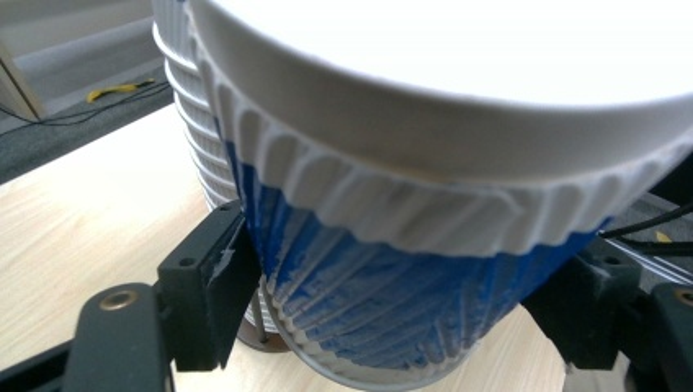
What distance separates pixel [330, 355] from the camera?
[1] 5.1 cm
[2] 14.3 cm
[3] 8.5 cm
[3]
Work out how far pixel [185, 170] is from the camera's viewpoint.
[1] 15.2 cm
[2] 44.6 cm
[3] 31.2 cm
[4] 21.8 cm
[2]
quick check: pixel [473, 317] or pixel [92, 206] closer to cam?
[1] pixel [473, 317]
[2] pixel [92, 206]
[1]
What's the distance to pixel [138, 18] from the camera position?
[1] 329.1 cm
[2] 157.3 cm
[2]
